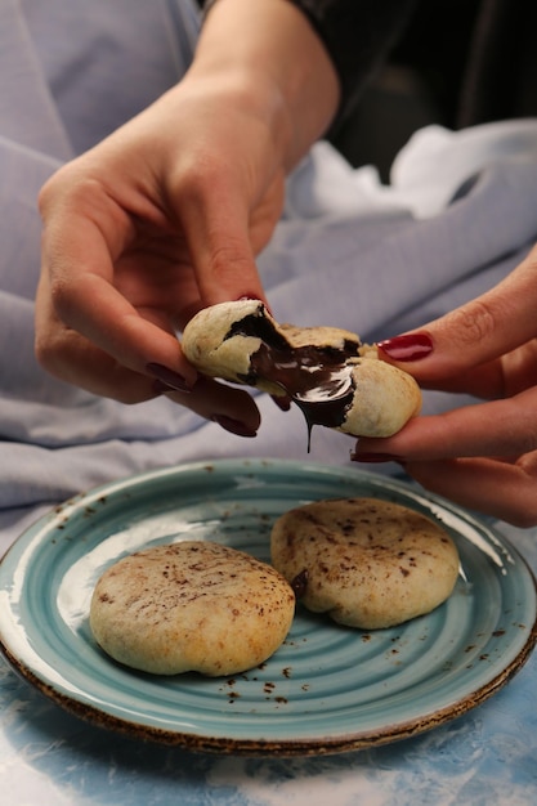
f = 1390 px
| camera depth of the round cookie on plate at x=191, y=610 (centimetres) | 42 |
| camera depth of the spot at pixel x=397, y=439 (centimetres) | 44 |
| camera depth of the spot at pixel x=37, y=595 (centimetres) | 44 |
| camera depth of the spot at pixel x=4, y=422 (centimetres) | 55 |
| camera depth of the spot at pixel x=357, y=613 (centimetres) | 44 |
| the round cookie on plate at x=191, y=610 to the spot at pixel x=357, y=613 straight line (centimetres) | 6 |
